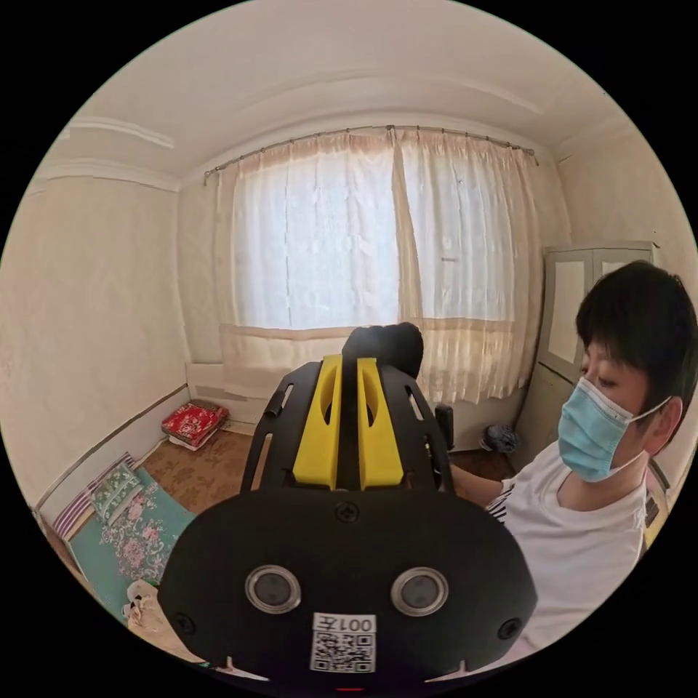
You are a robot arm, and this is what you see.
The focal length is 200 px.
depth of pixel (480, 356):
2.1m.
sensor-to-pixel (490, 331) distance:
2.0m.
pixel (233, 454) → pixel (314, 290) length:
2.2m.
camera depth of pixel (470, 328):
2.1m.
